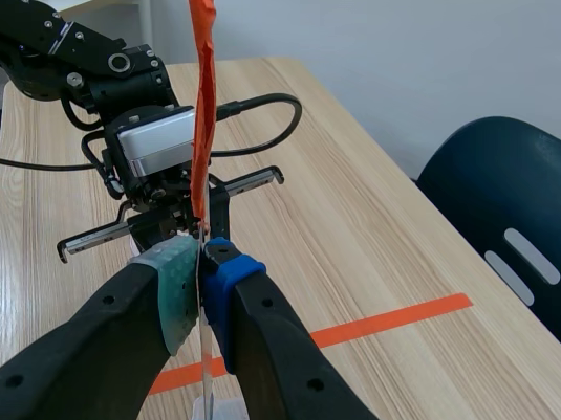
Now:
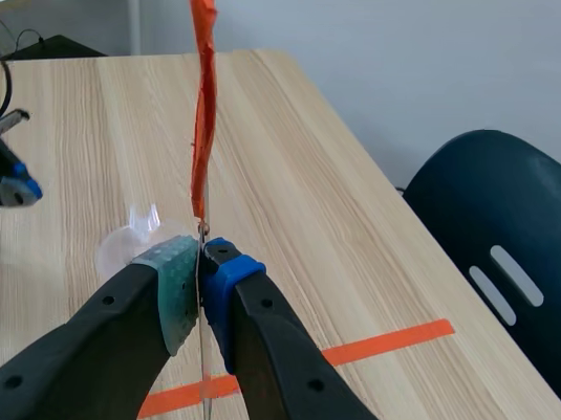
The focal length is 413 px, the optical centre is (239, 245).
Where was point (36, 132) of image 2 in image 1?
[65, 134]
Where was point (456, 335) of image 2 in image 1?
[474, 308]
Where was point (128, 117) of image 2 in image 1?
hidden
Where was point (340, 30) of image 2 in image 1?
[346, 36]
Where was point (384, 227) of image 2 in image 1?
[398, 212]
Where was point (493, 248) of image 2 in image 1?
[507, 231]
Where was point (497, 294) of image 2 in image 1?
[513, 276]
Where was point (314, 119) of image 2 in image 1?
[325, 117]
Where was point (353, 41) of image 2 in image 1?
[359, 45]
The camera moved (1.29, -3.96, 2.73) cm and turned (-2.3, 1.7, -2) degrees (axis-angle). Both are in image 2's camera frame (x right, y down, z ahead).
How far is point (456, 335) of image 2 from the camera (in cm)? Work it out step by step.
Match in image 1: (474, 308)
Lens distortion: small
With the camera's turn undone = (474, 308) rotated by (2.3, -1.7, 2) degrees = (455, 298)
Disparity in y = 298 − 335 = -37 px
Pixels from centre = 298 − 245 = 53 px
Depth = (focal length × move down − pixels from centre × move ahead) / disparity = (413 × (-3.96) − 53 × 2.73) / (-37) = (-1635.48 − 144.69) / (-37) = -1780.17 / (-37) = 48.1 cm
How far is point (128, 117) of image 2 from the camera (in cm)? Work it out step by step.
Match in image 1: hidden, so can't triangulate
Depth ≈ 67.6 cm
